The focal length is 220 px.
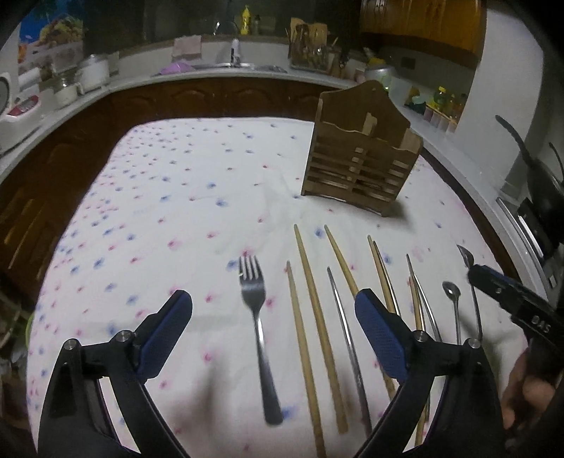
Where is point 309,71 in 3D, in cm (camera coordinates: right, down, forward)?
(27.2, -114.0, 123.0)

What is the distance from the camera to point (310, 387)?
14.9 cm

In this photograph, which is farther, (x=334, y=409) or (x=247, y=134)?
(x=247, y=134)

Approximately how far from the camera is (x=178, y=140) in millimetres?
401

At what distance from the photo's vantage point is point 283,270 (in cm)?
22.7

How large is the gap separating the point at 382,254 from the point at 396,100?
44.70 inches

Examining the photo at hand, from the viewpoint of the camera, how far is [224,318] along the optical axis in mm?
185

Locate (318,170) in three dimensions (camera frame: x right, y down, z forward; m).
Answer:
(0.064, -0.084, 0.285)

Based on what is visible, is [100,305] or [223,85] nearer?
[100,305]

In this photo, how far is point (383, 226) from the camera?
0.962ft

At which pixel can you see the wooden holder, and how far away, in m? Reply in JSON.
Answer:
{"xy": [361, 155], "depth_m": 0.252}

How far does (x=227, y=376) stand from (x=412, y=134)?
35.9 centimetres

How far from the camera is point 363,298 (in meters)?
0.102

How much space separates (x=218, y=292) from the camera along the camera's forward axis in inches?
7.90

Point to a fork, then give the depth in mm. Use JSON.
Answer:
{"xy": [259, 323], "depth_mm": 185}

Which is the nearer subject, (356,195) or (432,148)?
(356,195)

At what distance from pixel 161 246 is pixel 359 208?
0.277m

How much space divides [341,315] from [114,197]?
0.350 metres

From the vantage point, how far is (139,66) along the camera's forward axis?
109.9 centimetres
